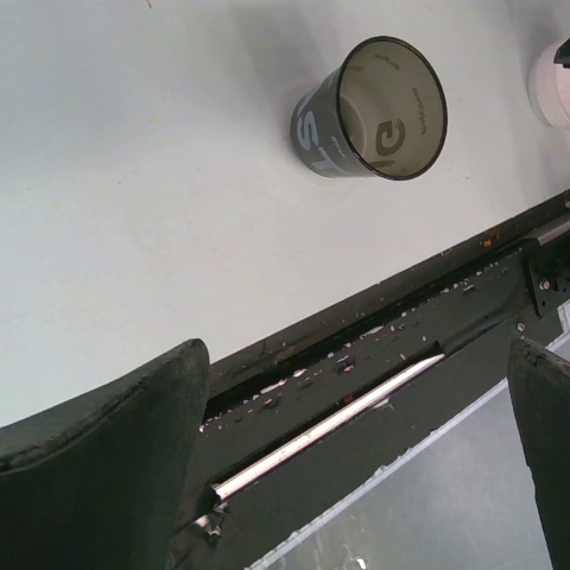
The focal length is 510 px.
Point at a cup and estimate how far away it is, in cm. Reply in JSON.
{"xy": [368, 121], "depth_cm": 39.5}
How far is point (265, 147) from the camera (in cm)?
37.1
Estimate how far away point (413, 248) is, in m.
0.458
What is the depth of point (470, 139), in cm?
49.0
